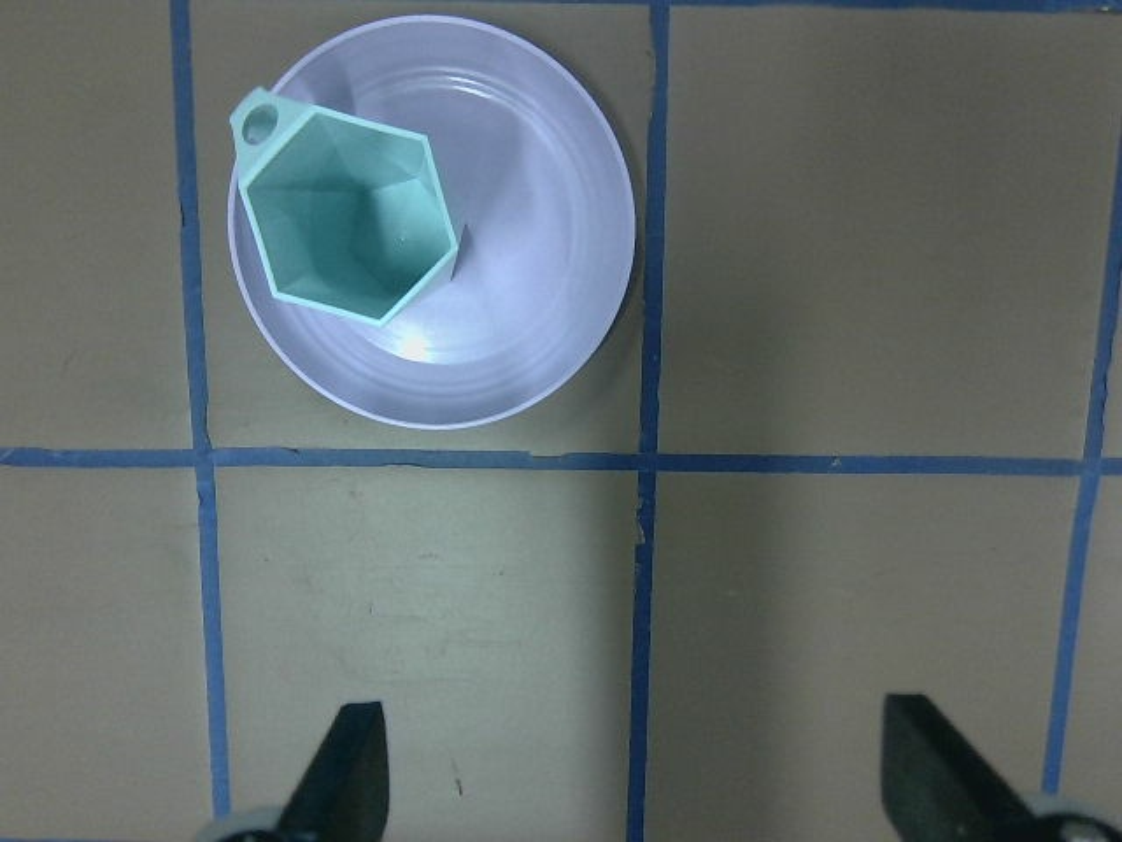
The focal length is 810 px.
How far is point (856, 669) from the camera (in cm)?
46.3
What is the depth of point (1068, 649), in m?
0.461
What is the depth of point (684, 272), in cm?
43.0
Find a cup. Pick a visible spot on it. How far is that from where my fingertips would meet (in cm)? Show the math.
Where the fingertips would meet: pixel (628, 716), depth ≈ 16.0 cm
Cup: pixel (342, 218), depth ≈ 40.7 cm
Ahead = object depth - fingertip depth = 40.7 - 16.0 = 24.7 cm
Right of the fingertips ≈ -12.4 cm
Down from the fingertips ≈ -16.0 cm
Distance = √(ahead² + right² + down²) = √(24.7² + (-12.4)² + (-16.0)²) = 31.9 cm
